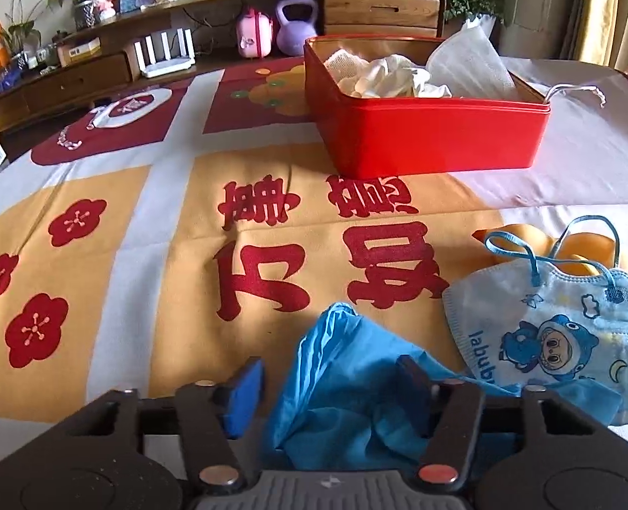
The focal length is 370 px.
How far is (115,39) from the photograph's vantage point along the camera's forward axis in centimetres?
130.2

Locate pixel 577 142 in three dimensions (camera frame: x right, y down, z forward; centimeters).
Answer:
(28.7, -12.9, 32.3)

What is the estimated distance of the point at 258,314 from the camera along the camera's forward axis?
18.4cm

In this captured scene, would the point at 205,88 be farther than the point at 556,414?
Yes

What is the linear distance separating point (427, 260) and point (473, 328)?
0.05 meters

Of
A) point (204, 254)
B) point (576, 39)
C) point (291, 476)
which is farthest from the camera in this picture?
point (576, 39)

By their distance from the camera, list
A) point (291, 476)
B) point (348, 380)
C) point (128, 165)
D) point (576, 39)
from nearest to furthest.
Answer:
point (291, 476) < point (348, 380) < point (128, 165) < point (576, 39)

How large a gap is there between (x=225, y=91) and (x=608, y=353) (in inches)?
16.77

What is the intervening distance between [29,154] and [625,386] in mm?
569

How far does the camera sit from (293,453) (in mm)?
127

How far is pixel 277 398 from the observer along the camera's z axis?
154 mm

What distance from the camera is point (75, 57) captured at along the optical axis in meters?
1.23

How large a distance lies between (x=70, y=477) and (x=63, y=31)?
83.28 inches

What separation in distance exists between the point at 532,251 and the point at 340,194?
132mm

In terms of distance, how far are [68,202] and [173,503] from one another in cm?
30.2

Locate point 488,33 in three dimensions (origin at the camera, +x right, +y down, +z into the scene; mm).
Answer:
(812, -1073, 1409)

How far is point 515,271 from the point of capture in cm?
17.6

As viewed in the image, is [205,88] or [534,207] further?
[205,88]

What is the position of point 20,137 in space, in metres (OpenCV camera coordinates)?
(-1.569, -0.651, 1.464)

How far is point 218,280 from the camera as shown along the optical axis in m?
0.20

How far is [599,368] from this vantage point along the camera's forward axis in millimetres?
122

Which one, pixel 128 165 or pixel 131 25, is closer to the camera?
pixel 128 165

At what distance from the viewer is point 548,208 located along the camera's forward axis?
0.23 metres
